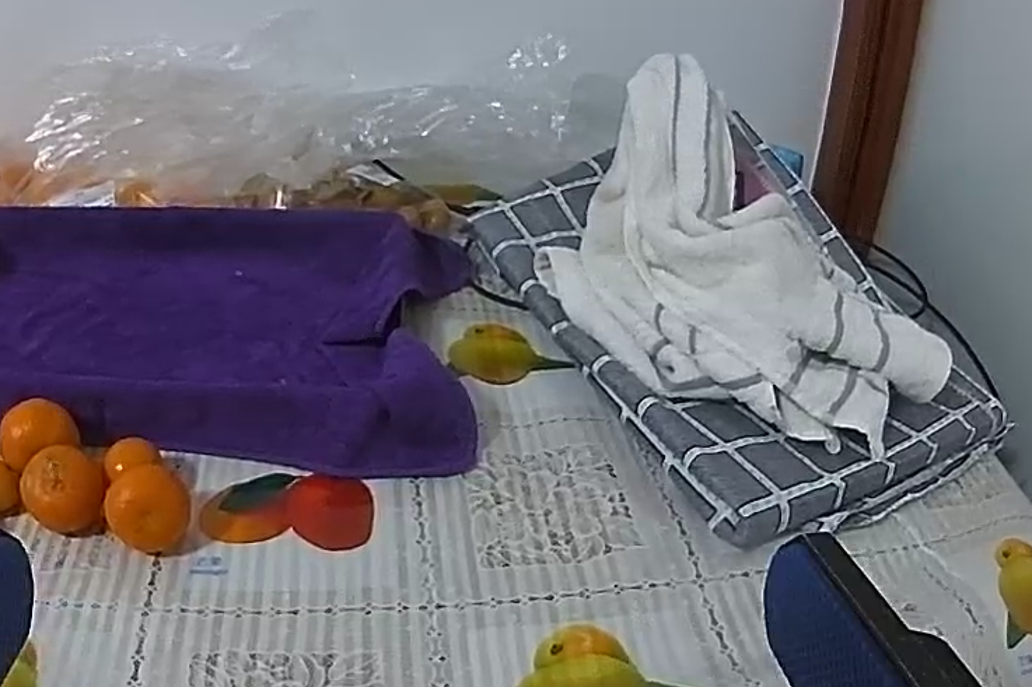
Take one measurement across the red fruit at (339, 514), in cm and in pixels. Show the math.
True span ≈ 4.1 cm
Endpoints: (287, 508), (372, 518)
Span in the image = √((372 - 287)² + (518 - 508)²) = 86 px
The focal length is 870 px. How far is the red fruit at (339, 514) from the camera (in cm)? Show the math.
Distance = focal length · true span / span in the image = 870 · 4.1 / 86 = 41.5 cm
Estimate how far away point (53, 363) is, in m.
0.490
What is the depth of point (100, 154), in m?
0.610
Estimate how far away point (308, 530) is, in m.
0.391
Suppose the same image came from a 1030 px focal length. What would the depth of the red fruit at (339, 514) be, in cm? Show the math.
Distance = focal length · true span / span in the image = 1030 · 4.1 / 86 = 49.1 cm
